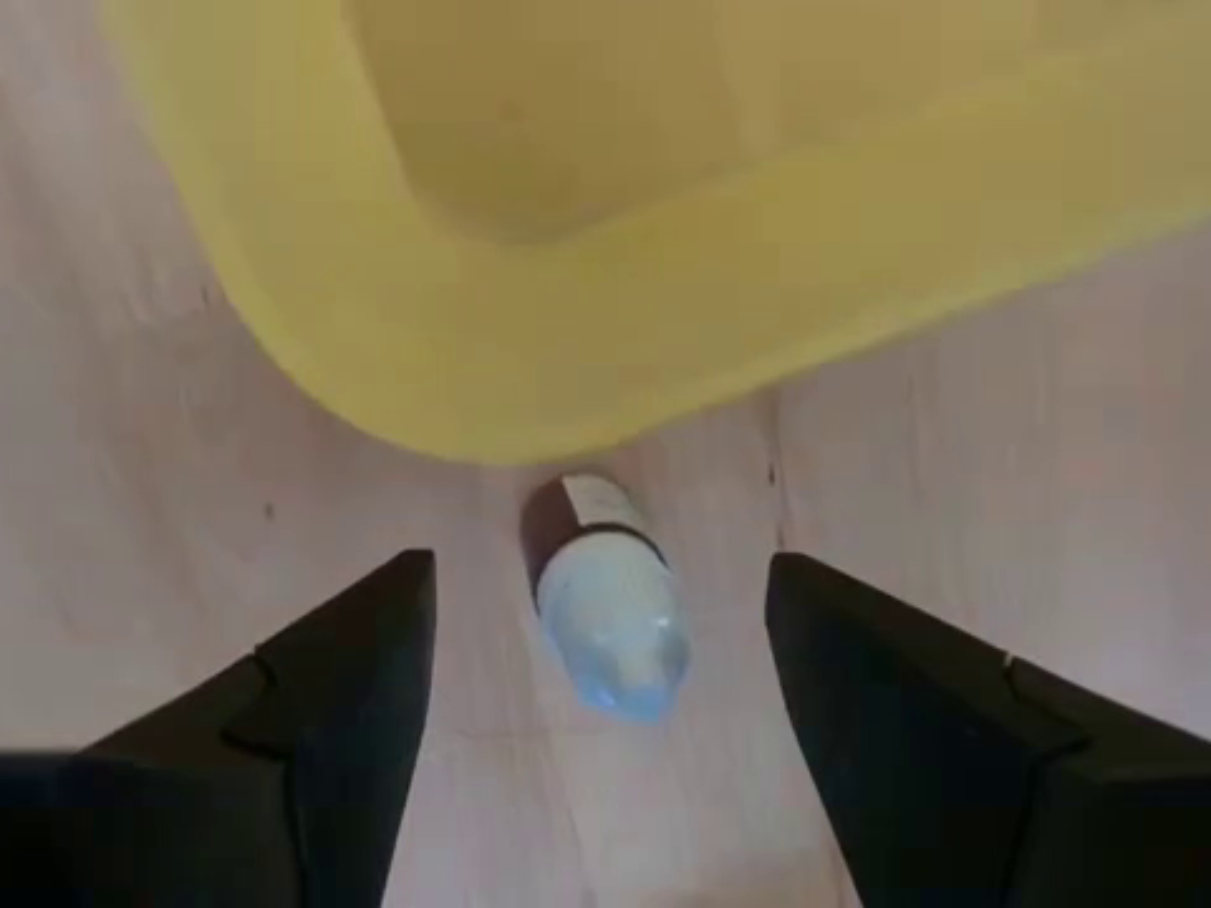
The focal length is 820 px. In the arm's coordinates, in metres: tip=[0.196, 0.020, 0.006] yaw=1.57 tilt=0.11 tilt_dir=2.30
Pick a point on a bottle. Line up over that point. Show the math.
Bottle: pixel (609, 606)
Going straight down, the gripper lands at: (611, 588)
Offset right in the image ≈ -0.003 m
Offset up in the image ≈ 0.004 m
Image right, in the arm's axes = (cos(yaw), sin(yaw)) = (cos(1.57), sin(1.57)) = (0.001, 1.000)
Image up, in the arm's axes = (-sin(yaw), cos(yaw)) = (-1.000, 0.001)
Move = offset right × image right + offset up × image up = -0.003 × (0.001, 1.000) + 0.004 × (-1.000, 0.001) = (-0.004, -0.003) m
Target = tip + move = (0.196, 0.020) + (-0.004, -0.003) = (0.192, 0.017) m
Distance to move = √((-0.004)² + (-0.003)²) = 0.005 m
Lined up already (within 0.02 m)? 0.005 < 0.02, so yes
